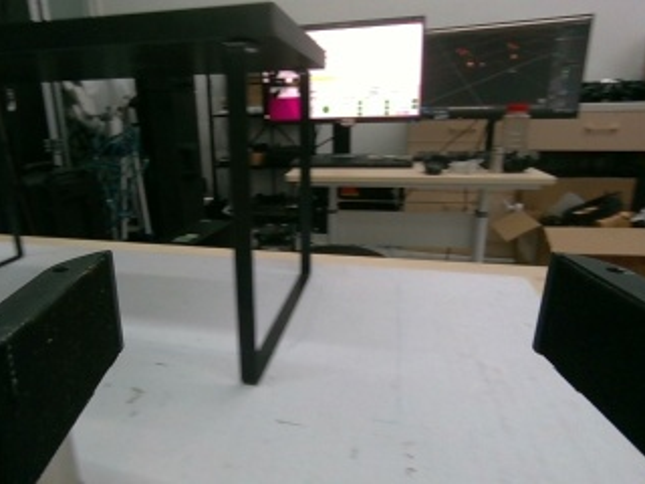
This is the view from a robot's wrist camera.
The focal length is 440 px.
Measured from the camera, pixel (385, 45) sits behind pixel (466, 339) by 1.3 m.
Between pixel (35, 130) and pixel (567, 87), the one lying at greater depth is pixel (35, 130).
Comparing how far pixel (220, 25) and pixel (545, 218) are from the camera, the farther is pixel (545, 218).
